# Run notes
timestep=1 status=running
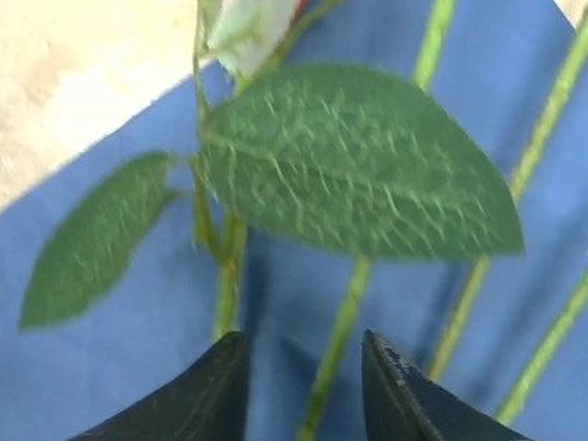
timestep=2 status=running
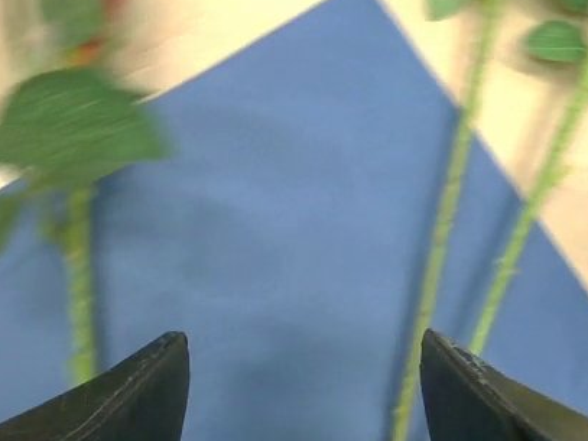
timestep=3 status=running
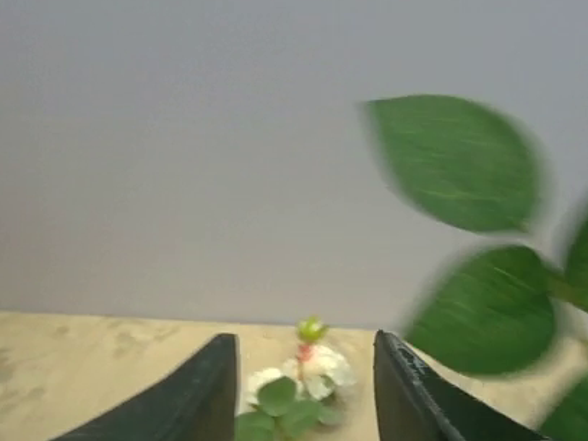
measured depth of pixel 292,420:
19.3 inches.
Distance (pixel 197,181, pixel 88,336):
8.8 inches.
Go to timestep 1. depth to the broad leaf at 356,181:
3.5 inches.
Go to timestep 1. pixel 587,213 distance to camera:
6.4 inches.
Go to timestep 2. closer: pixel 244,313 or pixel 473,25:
Pixel 244,313.
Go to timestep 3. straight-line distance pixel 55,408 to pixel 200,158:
11.0 inches.
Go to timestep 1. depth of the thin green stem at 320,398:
6.4 inches.
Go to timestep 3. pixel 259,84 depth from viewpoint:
18.7 inches.
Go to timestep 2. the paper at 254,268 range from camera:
8.6 inches.
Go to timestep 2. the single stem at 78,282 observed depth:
8.1 inches.
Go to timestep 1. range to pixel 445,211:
3.4 inches.
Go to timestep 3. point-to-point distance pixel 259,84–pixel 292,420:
11.3 inches.
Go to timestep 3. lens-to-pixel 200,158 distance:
20.4 inches.
